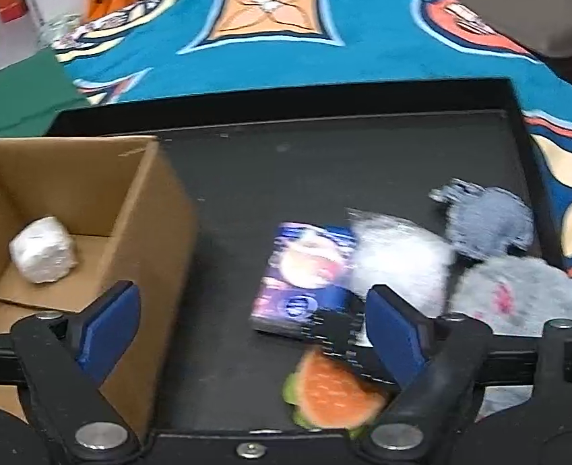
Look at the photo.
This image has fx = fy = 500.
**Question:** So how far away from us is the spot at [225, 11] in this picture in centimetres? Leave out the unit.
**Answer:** 57.6

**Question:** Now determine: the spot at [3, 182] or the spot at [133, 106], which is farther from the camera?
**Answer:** spot at [133, 106]

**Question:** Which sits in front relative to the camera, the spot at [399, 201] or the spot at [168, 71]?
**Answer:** spot at [399, 201]

